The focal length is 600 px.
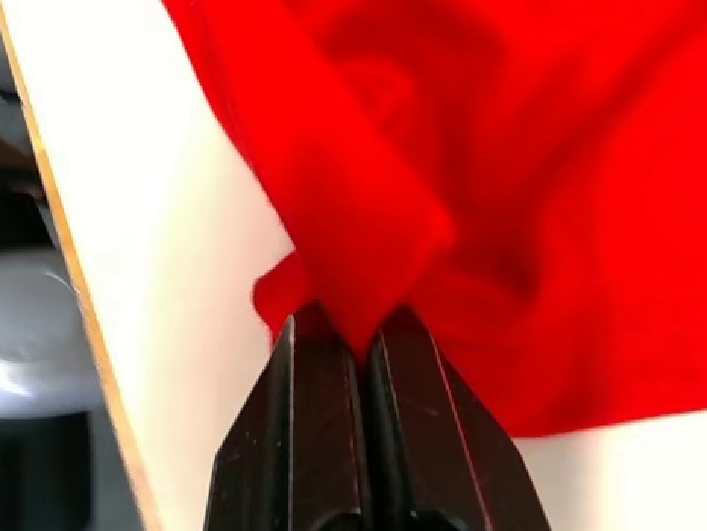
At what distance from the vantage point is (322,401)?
65mm

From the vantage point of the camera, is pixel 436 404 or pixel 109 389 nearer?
pixel 436 404

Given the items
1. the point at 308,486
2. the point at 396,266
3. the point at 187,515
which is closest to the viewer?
the point at 308,486

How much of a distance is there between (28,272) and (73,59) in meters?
0.179

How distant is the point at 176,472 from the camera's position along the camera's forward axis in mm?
126

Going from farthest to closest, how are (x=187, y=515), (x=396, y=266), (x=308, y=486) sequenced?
(x=187, y=515), (x=396, y=266), (x=308, y=486)

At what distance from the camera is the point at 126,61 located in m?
0.157

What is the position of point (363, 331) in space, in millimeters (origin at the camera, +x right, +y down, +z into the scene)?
(1, 8, 74)

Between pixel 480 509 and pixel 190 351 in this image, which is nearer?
pixel 480 509

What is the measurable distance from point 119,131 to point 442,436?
0.127 metres

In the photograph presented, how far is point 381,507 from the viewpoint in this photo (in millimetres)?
62

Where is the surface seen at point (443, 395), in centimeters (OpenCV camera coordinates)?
(1.0, 1.4, 6.7)

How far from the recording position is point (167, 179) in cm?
14.3

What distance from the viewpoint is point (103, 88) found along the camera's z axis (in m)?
0.159

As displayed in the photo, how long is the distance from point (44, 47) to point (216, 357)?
112mm

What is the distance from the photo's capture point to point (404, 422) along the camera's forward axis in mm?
64

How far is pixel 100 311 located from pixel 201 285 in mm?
30

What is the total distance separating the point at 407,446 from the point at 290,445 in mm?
12

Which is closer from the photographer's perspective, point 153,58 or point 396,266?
point 396,266

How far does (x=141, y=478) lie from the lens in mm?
127

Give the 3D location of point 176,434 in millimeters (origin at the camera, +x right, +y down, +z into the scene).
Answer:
(-39, 37, 129)

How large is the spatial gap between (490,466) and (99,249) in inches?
4.66

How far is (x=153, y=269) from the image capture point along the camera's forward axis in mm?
140
